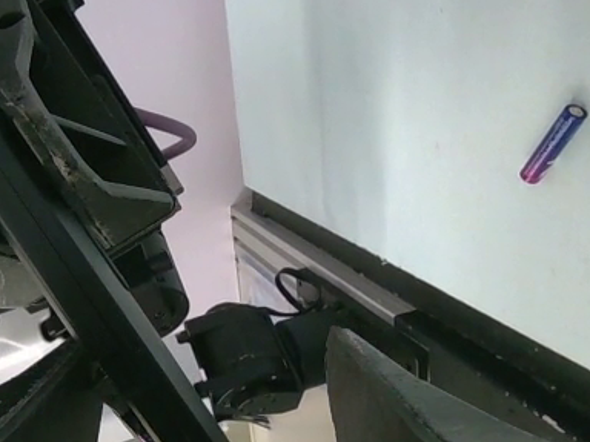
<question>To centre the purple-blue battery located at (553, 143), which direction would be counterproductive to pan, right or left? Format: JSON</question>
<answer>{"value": "left"}</answer>
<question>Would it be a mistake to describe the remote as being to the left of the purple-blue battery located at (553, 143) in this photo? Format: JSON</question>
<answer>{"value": "no"}</answer>
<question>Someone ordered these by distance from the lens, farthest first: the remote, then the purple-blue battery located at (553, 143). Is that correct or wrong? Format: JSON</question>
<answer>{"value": "wrong"}</answer>
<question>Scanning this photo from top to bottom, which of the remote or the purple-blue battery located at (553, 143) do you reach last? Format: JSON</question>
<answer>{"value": "the remote"}</answer>
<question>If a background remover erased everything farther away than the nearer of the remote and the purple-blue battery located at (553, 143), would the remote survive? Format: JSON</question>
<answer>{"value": "yes"}</answer>
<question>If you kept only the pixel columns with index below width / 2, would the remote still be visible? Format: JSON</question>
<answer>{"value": "yes"}</answer>
